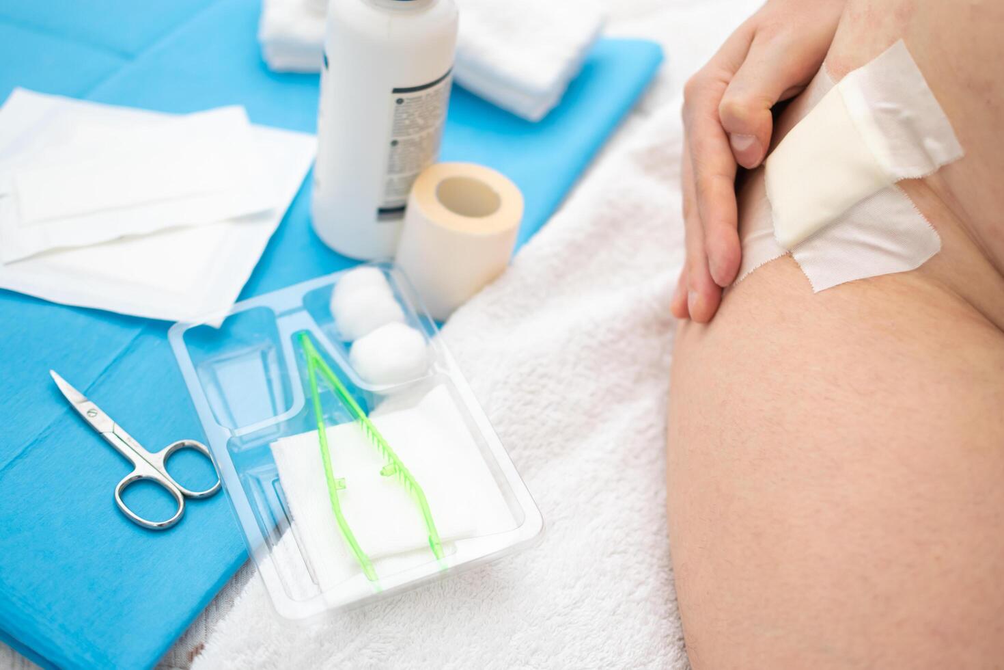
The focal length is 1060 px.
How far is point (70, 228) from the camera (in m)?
0.56
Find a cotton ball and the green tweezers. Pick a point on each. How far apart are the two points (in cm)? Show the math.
Cotton ball: at (390, 355), depth ≈ 50.8 cm
Green tweezers: at (376, 441), depth ≈ 48.2 cm
Gap across the image ≈ 3.9 cm
Depth gap = 50.8 - 48.2 = 2.6 cm
Straight-line distance = √(gap across the image² + depth gap²) = √(3.9² + 2.6²) = 4.7 cm
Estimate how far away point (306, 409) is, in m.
0.51
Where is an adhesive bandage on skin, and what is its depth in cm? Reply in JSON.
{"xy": [849, 176], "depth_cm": 44.2}
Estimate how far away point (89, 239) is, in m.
0.55
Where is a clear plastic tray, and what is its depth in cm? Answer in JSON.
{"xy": [367, 456], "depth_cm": 48.0}
